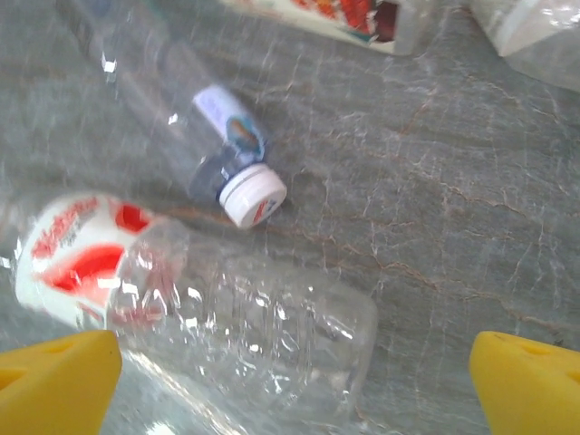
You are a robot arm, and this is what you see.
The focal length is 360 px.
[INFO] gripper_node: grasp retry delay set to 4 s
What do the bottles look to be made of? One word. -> Plastic
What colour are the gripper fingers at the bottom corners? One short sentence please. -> They are yellow.
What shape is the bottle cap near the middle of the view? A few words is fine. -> Round, a short cylinder
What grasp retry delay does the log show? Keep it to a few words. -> 4 s
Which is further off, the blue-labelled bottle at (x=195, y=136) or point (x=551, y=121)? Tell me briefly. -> I think point (x=551, y=121).
